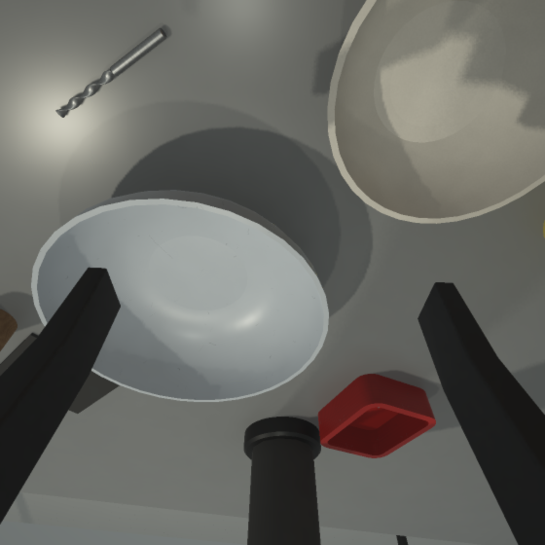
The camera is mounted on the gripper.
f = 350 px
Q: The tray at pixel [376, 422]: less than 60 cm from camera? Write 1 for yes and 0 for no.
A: 1
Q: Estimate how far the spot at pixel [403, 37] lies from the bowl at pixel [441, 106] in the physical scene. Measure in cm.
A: 4.0 cm
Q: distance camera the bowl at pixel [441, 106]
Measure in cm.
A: 18.3 cm
